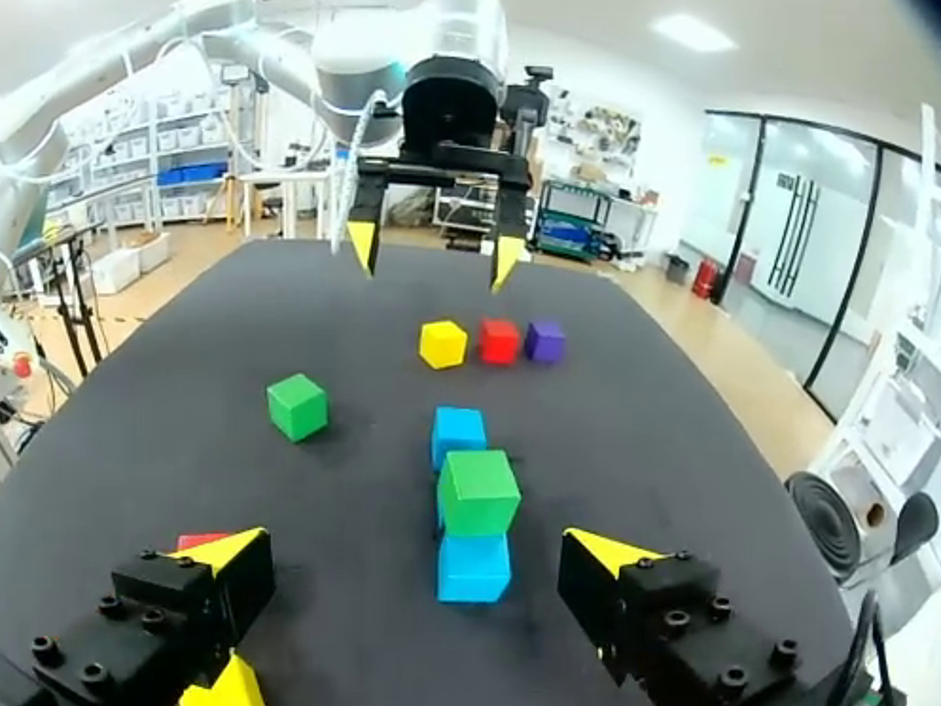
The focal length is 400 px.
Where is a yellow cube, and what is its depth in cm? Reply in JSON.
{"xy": [442, 341], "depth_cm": 34.7}
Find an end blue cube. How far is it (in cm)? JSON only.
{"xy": [459, 428], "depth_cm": 24.9}
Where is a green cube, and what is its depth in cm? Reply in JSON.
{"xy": [479, 493], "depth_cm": 16.8}
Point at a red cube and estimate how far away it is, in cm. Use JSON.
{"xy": [500, 334], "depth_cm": 36.5}
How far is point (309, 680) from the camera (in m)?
0.138
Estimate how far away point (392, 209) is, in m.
3.795
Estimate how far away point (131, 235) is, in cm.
325.4
